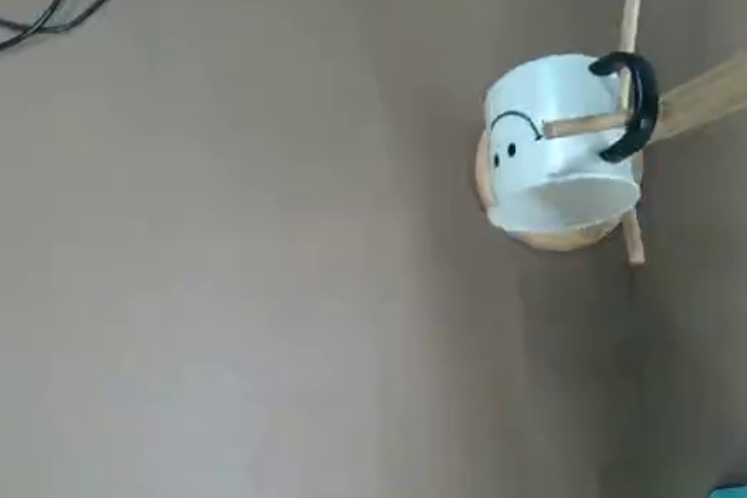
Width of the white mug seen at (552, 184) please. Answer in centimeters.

9.6 cm or so.

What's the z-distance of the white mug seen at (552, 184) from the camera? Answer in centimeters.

I'd estimate 38.3 cm.

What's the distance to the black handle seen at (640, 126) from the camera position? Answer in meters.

It's roughly 0.357 m from the lens.

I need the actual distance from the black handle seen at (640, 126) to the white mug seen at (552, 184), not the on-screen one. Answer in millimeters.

I get 56 mm.

